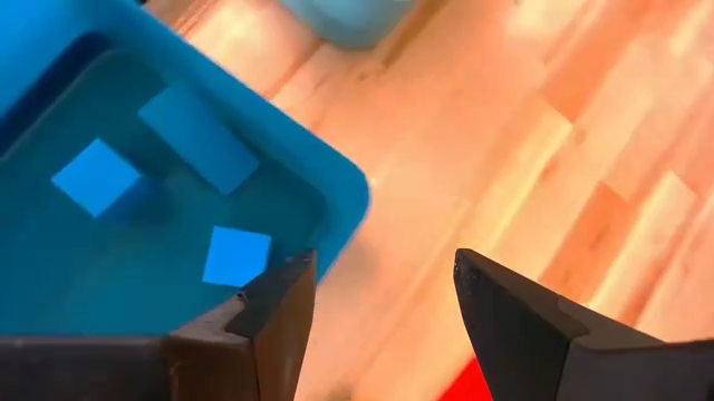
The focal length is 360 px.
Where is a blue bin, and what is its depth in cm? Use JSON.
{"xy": [95, 273], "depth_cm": 20.3}
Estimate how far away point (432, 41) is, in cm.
25.8
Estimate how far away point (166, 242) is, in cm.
21.2
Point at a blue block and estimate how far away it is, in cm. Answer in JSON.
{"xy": [174, 113], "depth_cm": 19.6}
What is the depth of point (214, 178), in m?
0.213
